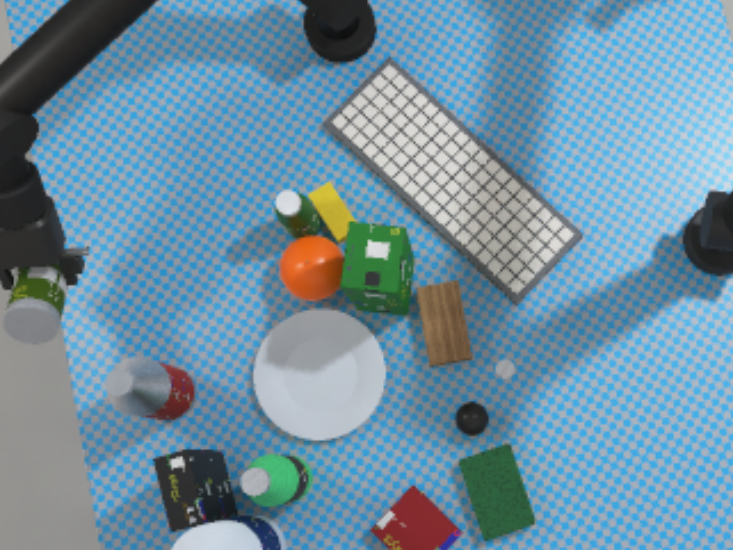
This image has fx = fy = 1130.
How far is the bottle @ (277, 480) from me, looking through this camera?
A: 464 centimetres
B: 130 centimetres
C: 245 centimetres
=> B
In this image, is the box @ (377, 268) over 50 centimetres away from the camera?
A: Yes
B: No
=> A
What's the camera's distance to the spot at pixel (462, 352)?
A: 145 centimetres
B: 101 centimetres
=> A
how far is the bottle @ (277, 480) from the box @ (377, 268) in real life
A: 13 centimetres
B: 26 centimetres
C: 19 centimetres
D: 37 centimetres
=> B
Estimate depth: the spot at pixel (430, 163).
A: 151 centimetres
B: 322 centimetres
C: 686 centimetres
=> A
How far away does the spot at pixel (304, 236) sit from the point where this was shot?
A: 303 centimetres
B: 74 centimetres
C: 149 centimetres
D: 36 centimetres
=> C
how far away is the spot at pixel (430, 163) from the spot at pixel (361, 117)
A: 11 centimetres
B: 5 centimetres
=> A
